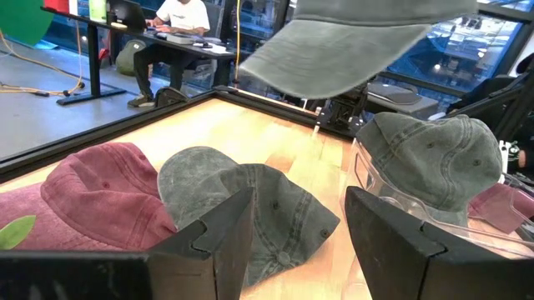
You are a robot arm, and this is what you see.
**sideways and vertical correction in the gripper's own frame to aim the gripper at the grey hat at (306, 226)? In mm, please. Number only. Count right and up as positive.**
[+31, -123]

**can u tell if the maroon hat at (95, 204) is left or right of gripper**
left

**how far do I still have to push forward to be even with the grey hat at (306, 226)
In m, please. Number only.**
0.157

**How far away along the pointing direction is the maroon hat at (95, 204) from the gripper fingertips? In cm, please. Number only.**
11.4

